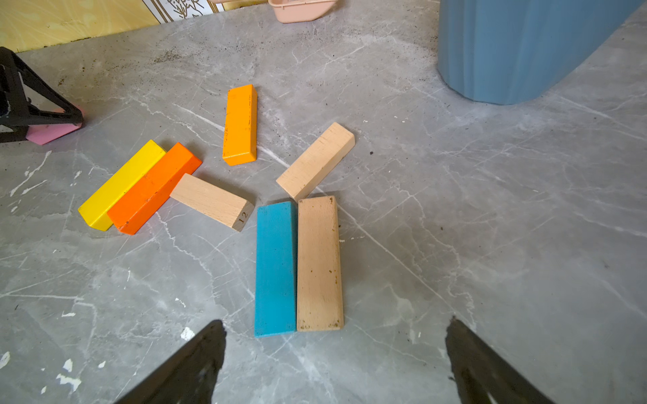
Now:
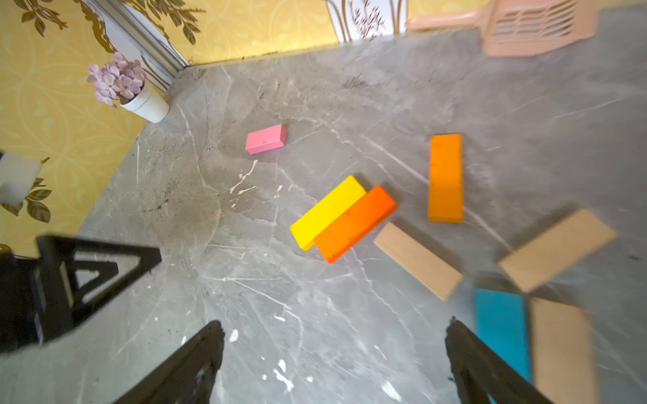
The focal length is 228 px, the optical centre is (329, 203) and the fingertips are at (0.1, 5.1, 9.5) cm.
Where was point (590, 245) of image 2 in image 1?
[338, 147]
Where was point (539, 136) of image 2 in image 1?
[316, 79]
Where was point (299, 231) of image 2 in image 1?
[89, 209]
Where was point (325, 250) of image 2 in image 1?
[119, 221]
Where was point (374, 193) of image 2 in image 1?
[173, 151]
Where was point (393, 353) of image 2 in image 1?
[192, 298]
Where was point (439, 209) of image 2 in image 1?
[232, 150]
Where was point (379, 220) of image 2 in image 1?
[178, 175]
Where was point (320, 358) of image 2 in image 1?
[115, 337]
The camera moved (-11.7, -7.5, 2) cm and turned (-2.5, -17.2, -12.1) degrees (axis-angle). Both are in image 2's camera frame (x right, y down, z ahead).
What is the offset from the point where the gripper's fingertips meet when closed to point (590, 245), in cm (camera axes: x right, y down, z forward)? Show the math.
In image 1: (338, 147)
Lens distortion: small
Corrected for the turn = (338, 147) rotated by (2.5, 17.2, 12.1) degrees = (424, 143)
Parallax in x = 424 - 590 = -166 px
Pixels from centre = 424 - 329 = 95 px
Depth = (focal length * move right - pixels from centre * move ahead) / parallax = (228 * (-11.7) - 95 * 2) / (-166) = (-2667.6 - 190) / (-166) = -2857.6 / (-166) = 17.2 cm
Right of the camera ~ 19.8 cm
Down from the camera ~ 3.0 cm
Offset = (right, down, depth) - fingertips = (19.8, 3.0, 17.2) - (0.1, 5.1, 9.5) = (19.7, -2.1, 7.7) cm
Is that point where the fingertips would close? no
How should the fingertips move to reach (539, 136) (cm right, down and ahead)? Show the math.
In image 1: (316, 79)
Lens distortion: small
Corrected for the turn = (316, 79) rotated by (2.5, 17.2, 12.1) degrees = (416, 67)
Parallax in x = 416 - 539 = -123 px
Pixels from centre = 416 - 329 = 87 px
Depth = (focal length * move right - pixels from centre * move ahead) / parallax = (228 * (-11.7) - 87 * 2) / (-123) = (-2667.6 - 174) / (-123) = -2841.6 / (-123) = 23.1 cm
Right of the camera ~ 21.3 cm
Down from the camera ~ -6.4 cm
Offset = (right, down, depth) - fingertips = (21.3, -6.4, 23.1) - (0.1, 5.1, 9.5) = (21.2, -11.5, 13.6) cm
Is that point where the fingertips would close? no
